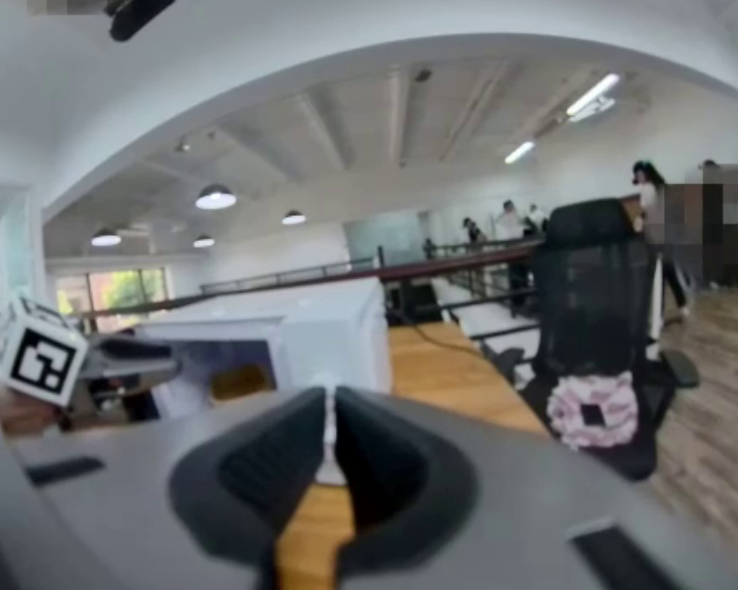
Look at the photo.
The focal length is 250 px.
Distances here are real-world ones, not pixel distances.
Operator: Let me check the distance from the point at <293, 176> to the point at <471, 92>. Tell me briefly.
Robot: About 393 cm.
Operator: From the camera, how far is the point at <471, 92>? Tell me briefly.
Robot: The camera is 325 cm from the point at <471, 92>.
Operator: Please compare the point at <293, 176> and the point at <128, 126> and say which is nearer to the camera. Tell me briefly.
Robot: Looks like the point at <128, 126>.
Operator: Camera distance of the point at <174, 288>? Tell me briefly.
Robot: Roughly 506 cm from the viewpoint.
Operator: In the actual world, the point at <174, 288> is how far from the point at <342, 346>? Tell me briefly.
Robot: Close to 670 cm.
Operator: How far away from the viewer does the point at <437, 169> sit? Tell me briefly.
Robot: Looks like 509 cm.
